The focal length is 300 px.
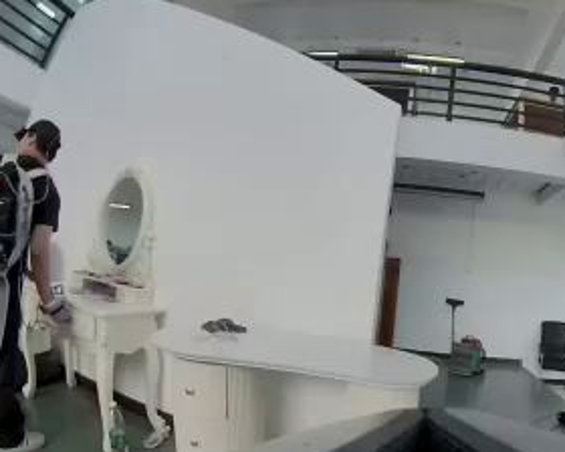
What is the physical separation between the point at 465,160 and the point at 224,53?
7.564 ft

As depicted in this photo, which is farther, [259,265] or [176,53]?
[176,53]

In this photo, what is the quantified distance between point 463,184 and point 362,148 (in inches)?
101.40

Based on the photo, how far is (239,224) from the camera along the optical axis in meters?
1.837

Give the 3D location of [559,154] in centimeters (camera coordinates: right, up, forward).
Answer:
(269.2, 84.2, 218.2)

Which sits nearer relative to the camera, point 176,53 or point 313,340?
point 313,340

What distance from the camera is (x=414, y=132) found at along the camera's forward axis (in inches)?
114.01

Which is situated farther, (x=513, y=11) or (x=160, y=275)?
(x=513, y=11)

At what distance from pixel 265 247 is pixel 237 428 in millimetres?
913

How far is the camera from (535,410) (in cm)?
168.5

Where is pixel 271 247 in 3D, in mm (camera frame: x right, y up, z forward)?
(-61, -114, 1727)

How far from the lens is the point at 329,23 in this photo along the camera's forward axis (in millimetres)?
5810

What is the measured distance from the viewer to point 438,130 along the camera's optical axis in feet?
9.141

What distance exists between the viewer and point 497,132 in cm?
251.6

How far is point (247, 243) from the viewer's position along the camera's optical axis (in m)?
1.795

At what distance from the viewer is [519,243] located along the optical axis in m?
3.193

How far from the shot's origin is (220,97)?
2.087 metres

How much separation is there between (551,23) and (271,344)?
523.0cm

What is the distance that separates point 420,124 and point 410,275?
2.001 meters

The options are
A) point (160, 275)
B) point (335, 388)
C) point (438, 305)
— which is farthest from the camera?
point (438, 305)

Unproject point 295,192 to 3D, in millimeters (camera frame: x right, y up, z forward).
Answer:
(67, 181, 1721)

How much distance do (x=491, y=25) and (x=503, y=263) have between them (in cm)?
444.5

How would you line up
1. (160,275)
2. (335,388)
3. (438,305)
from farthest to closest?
(438,305) → (160,275) → (335,388)
